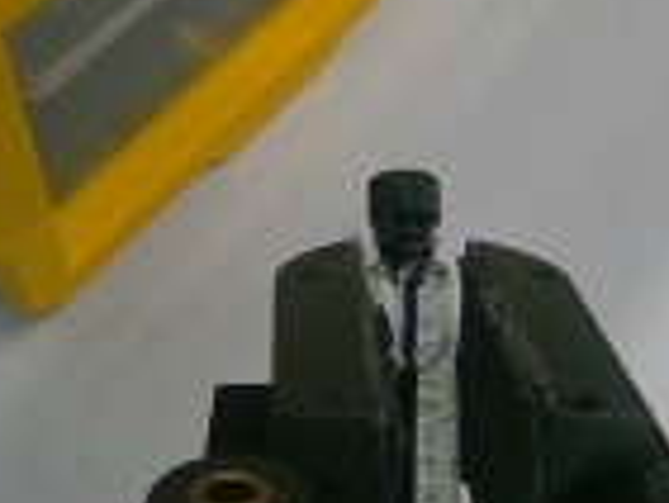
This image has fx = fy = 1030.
Does the photo show a black screw cap? Yes.
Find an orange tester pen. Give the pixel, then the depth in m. Can't see any orange tester pen.
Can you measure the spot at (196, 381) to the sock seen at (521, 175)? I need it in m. Sock not visible.
Please tell me the depth of the spot at (244, 154) as seen from the camera. I need it in m. Around 0.318 m.
